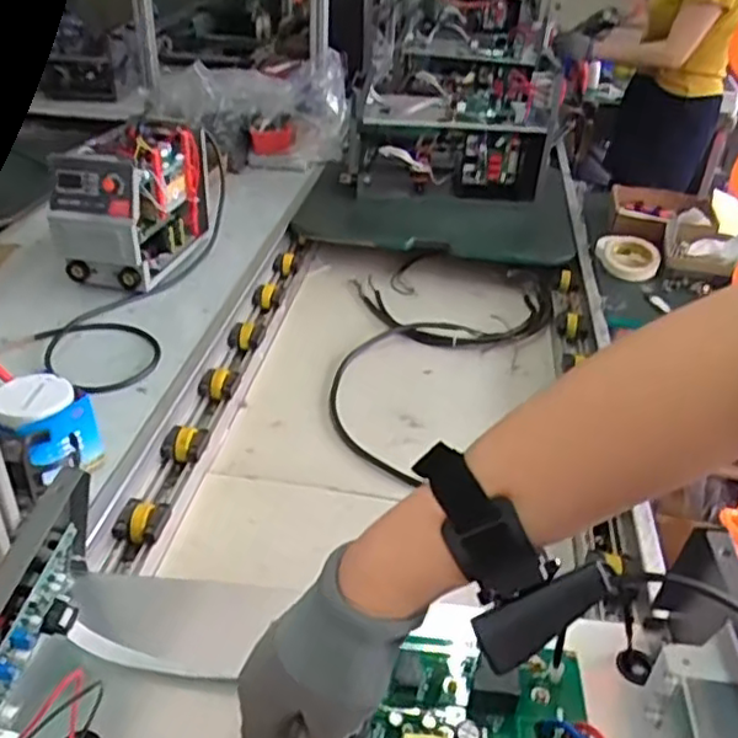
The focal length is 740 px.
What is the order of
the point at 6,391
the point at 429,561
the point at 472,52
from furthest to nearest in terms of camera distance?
the point at 472,52
the point at 6,391
the point at 429,561

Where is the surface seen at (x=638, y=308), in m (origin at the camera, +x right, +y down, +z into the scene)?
(0.518, -0.117, 1.413)

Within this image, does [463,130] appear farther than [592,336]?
Yes

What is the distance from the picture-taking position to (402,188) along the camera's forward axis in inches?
73.55

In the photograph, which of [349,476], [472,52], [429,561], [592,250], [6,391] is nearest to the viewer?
[429,561]

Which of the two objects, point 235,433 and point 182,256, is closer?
point 235,433

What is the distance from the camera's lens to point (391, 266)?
1636mm

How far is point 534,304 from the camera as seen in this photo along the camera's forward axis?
157.5 centimetres

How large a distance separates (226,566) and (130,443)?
0.212 metres

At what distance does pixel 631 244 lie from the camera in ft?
5.239

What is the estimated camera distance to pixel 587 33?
8.064 feet

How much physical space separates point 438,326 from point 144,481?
0.686 metres

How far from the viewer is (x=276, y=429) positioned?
3.734 feet

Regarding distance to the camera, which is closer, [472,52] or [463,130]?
[463,130]

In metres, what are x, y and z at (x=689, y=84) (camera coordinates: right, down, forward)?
(1.096, -0.974, 2.521)

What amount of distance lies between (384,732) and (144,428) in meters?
0.684

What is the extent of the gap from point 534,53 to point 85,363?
5.874ft

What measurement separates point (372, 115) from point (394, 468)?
0.957 meters

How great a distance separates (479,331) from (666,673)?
106.0 centimetres

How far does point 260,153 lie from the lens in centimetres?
193.6

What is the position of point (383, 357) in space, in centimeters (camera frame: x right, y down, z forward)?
(2.6, -2.1, 135.3)

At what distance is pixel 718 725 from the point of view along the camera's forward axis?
0.373 meters

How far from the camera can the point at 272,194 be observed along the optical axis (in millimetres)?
1912
